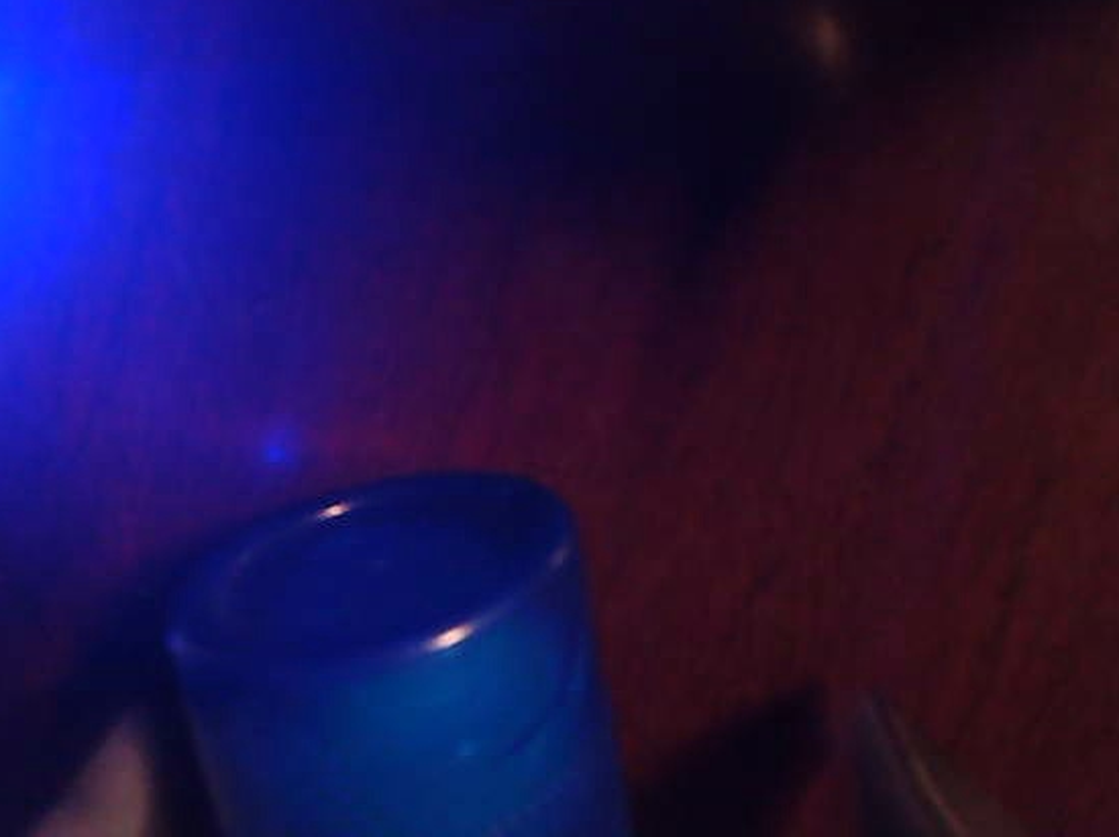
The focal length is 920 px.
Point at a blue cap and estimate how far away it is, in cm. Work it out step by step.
Position in the image: (382, 648)
Edges: (190, 713), (591, 642)
Size in pixels = √((591 − 190)² + (713 − 642)²) = 407 px
Physical size ≈ 3.6 cm
Depth = focal length × physical size / size in pixels = 920 × 3.6 / 407 = 8.1 cm
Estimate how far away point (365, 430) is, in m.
0.106
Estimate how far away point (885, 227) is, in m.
0.093
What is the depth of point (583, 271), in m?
0.098
